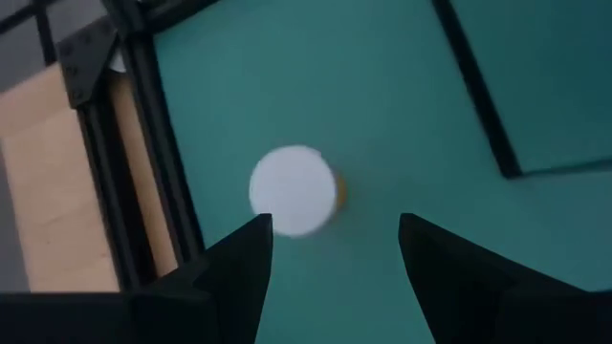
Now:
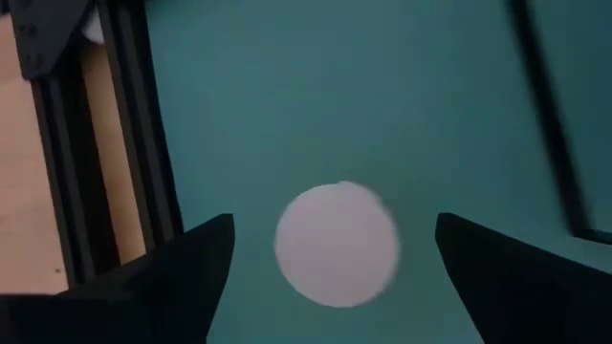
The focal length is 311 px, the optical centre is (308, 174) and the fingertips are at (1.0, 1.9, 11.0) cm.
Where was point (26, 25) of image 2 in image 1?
[71, 66]
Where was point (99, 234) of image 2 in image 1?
[133, 223]
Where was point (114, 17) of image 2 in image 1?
[131, 51]
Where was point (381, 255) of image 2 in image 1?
[322, 193]
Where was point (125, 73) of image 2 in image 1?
[142, 93]
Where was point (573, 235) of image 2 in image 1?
[505, 177]
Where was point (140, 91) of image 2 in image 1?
[154, 106]
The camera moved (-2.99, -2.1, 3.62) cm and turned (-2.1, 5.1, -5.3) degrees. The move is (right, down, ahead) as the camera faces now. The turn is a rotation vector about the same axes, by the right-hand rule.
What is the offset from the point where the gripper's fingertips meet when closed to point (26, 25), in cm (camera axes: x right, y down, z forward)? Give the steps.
In image 1: (71, 66)
Lens distortion: small
Without the rotation = (71, 66) rotated by (2.1, -5.1, 5.3) degrees = (33, 19)
Shift in x = 33 - 26 = 7 px, too small to triangulate
Depth: about 17.8 cm
Right of the camera: about -16.4 cm
Down from the camera: about -8.7 cm
From the fingertips = (right, down, depth) - fingertips = (-16.4, -8.7, 17.8) - (1.0, 1.9, 11.0) = (-17.4, -10.6, 6.8) cm
Between the fingers? no
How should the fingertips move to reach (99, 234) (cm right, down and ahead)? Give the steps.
In image 1: (133, 223)
Lens distortion: small
Without the rotation = (133, 223) rotated by (2.1, -5.1, 5.3) degrees = (92, 195)
Shift in y = 195 - 234 = -39 px
Pixels from centre = 195 - 174 = 21 px
Depth = (focal length * move down - pixels from centre * move ahead) / shift = (311 * (-2.1) - 21 * 3.62) / (-39) = (-653.1 - 76.02) / (-39) = -729.12 / (-39) = 18.7 cm
Right of the camera = (x - centre x) * depth / focal length = (99 - 308) * 18.7 / 311 = -12.6 cm
Down from the camera = (y - centre y) * depth / focal length = (234 - 174) * 18.7 / 311 = 3.6 cm
From the fingertips = (right, down, depth) - fingertips = (-12.6, 3.6, 18.7) - (1.0, 1.9, 11.0) = (-13.6, 1.7, 7.7) cm
Between the fingers? no
